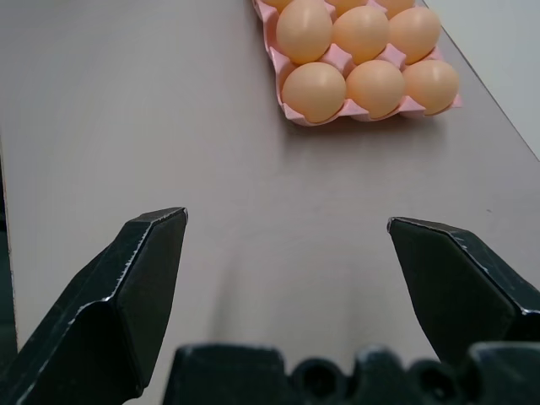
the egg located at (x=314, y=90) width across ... 4.2 cm
